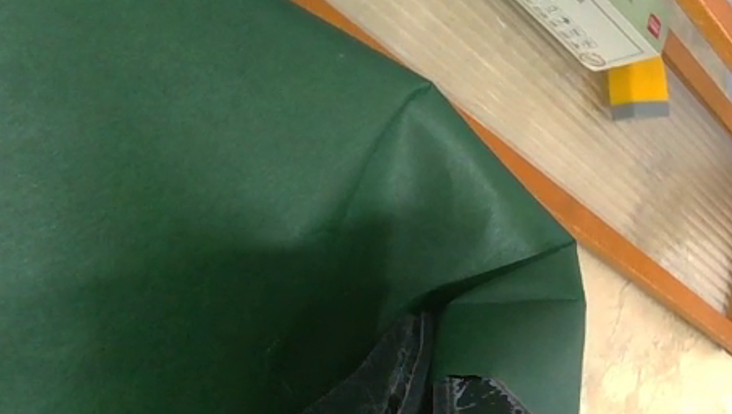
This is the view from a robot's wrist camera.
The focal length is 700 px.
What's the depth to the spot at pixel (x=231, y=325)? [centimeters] I'd estimate 16.5 cm.
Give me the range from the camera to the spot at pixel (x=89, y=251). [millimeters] It's about 156 mm away.
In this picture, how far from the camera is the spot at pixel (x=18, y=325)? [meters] Its depth is about 0.153 m.
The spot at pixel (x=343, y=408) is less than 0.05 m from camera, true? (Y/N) N
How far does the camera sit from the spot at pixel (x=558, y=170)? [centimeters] It's 44.5 cm away.
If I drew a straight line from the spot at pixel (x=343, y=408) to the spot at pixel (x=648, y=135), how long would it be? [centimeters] Around 47.2 cm.
